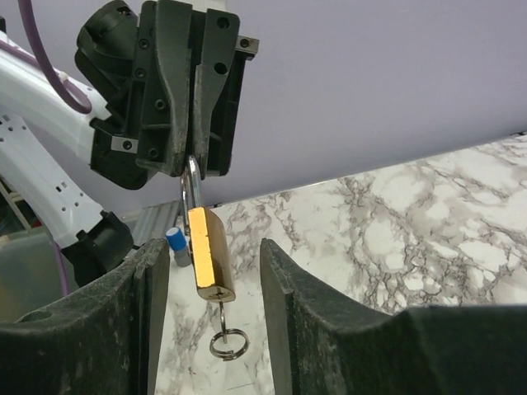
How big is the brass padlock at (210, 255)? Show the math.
Physical size ~ 3.6 cm
Endpoints: (203, 208), (217, 301)
Size in the image = sqrt((217 - 203)**2 + (301 - 208)**2) = 94 px
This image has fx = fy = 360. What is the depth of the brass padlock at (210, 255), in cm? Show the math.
Distance = focal length * physical size / size in the image = 360 * 3.6 / 94 = 13.8 cm
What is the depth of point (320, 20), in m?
0.611
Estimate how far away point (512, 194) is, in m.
0.516
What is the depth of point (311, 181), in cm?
76.5
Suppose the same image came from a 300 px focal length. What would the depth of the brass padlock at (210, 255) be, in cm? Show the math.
Distance = focal length * physical size / size in the image = 300 * 3.6 / 94 = 11.5 cm
